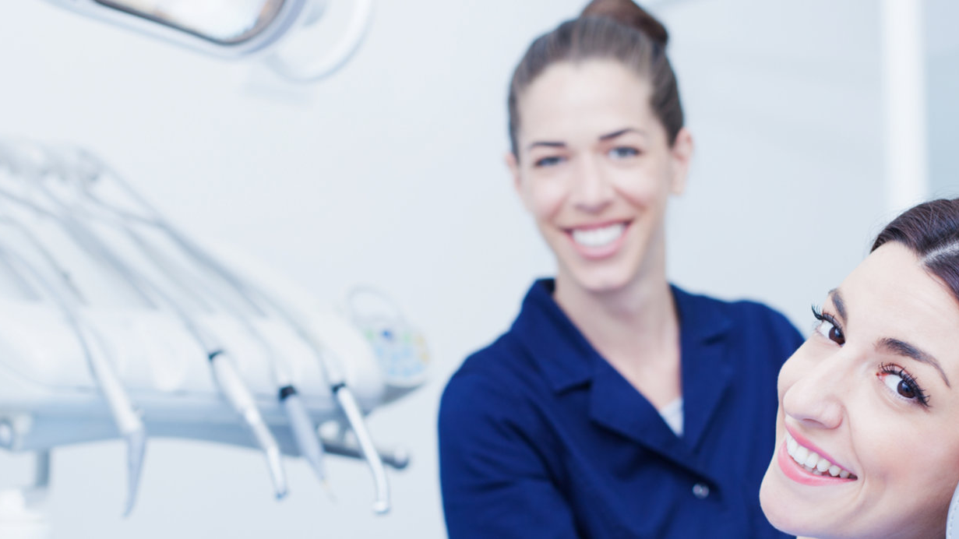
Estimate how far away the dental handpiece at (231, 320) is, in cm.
96.9
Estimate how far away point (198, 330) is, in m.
0.870
